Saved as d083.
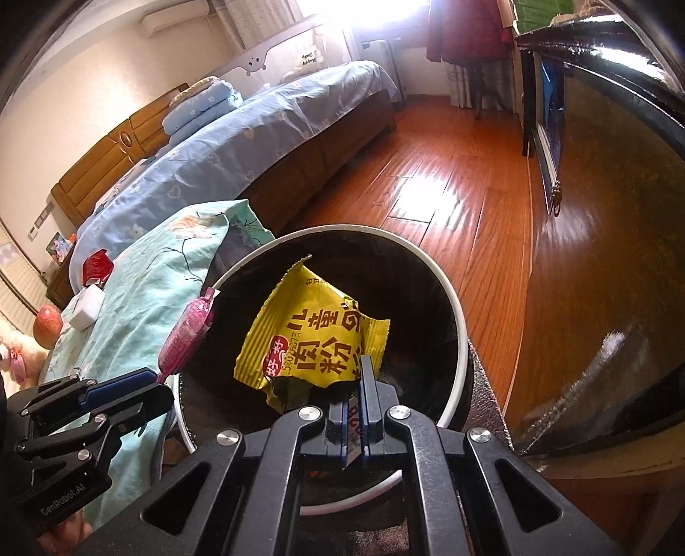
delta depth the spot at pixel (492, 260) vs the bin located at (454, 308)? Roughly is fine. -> 56 centimeters.
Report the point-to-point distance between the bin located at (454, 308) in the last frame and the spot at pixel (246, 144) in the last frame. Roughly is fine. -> 81 centimeters.
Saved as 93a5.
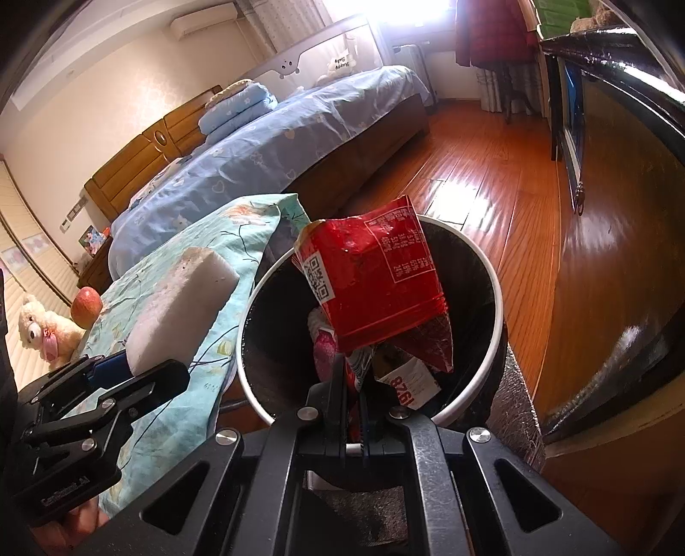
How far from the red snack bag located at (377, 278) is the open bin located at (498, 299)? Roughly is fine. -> 10 centimeters.
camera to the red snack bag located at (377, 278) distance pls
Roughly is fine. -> 8 centimeters.
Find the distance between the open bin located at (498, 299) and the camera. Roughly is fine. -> 14 centimeters.
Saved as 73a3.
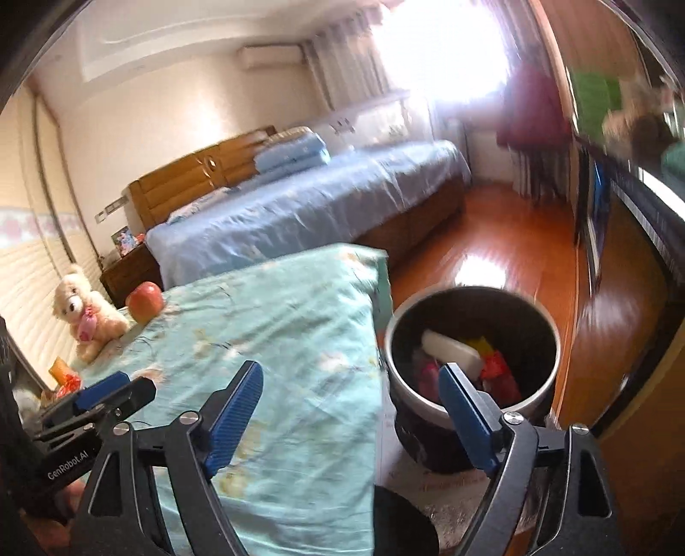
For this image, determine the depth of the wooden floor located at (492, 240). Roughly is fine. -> 132 centimeters.
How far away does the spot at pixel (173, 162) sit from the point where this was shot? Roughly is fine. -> 191 centimeters.
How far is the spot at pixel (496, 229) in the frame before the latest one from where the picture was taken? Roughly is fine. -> 78 centimeters.
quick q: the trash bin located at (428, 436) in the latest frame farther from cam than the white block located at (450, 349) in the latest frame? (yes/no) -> No.
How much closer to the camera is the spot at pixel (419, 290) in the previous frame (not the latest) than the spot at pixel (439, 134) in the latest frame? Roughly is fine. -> 147 centimeters.
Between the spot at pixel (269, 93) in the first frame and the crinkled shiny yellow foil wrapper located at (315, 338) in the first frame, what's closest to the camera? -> The crinkled shiny yellow foil wrapper located at (315, 338) in the first frame.
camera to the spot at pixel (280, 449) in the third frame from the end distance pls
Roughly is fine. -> 6 centimeters.
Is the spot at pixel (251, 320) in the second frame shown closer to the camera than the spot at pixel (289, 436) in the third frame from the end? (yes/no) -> No.
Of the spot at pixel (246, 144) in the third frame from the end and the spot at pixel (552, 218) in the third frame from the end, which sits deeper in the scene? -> The spot at pixel (246, 144) in the third frame from the end.
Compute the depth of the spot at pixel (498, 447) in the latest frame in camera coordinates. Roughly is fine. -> 6 centimeters.
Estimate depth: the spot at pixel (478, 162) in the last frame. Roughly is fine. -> 210 centimeters.
